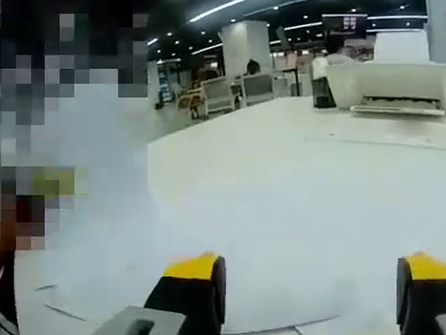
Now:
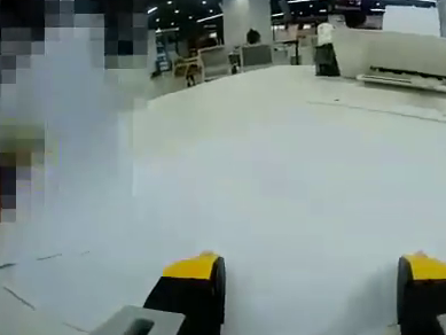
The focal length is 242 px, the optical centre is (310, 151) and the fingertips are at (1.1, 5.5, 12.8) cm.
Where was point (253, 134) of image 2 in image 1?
[258, 173]
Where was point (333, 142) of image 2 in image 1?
[326, 176]
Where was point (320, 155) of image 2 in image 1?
[315, 188]
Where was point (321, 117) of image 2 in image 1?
[317, 153]
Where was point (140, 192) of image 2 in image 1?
[161, 221]
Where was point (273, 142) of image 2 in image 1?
[275, 179]
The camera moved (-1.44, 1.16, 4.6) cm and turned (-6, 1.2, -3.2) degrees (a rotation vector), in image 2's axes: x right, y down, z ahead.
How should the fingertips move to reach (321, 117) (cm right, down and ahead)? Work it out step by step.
In image 1: (317, 153)
Lens distortion: small
With the camera's turn undone = (317, 153) rotated by (6, -1.2, 3.2) degrees = (313, 128)
Disparity in y = 128 - 117 = 11 px
Pixels from centre = 128 - 151 = -23 px
Depth = (focal length * move down - pixels from centre * move ahead) / disparity = (242 * 1.16 - (-23) * 4.6) / 11 = (280.72 - (-105.8)) / 11 = 386.52 / 11 = 35.1 cm
Right of the camera = (x - centre x) * depth / focal length = (321 - 310) * 35.1 / 242 = 1.6 cm
Down from the camera = (y - centre y) * depth / focal length = (117 - 151) * 35.1 / 242 = -4.9 cm
Offset = (right, down, depth) - fingertips = (1.6, -4.9, 35.1) - (1.1, 5.5, 12.8) = (0.5, -10.4, 22.3) cm
Is that point where the fingertips would close? no
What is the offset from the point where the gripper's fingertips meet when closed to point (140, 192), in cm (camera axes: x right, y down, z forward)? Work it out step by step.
In image 1: (161, 221)
Lens distortion: too large to triangulate
Depth: about 18.0 cm
Right of the camera: about -15.6 cm
Down from the camera: about 3.7 cm
Offset = (right, down, depth) - fingertips = (-15.6, 3.7, 18.0) - (1.1, 5.5, 12.8) = (-16.7, -1.8, 5.2) cm
Is that point where the fingertips would close? no
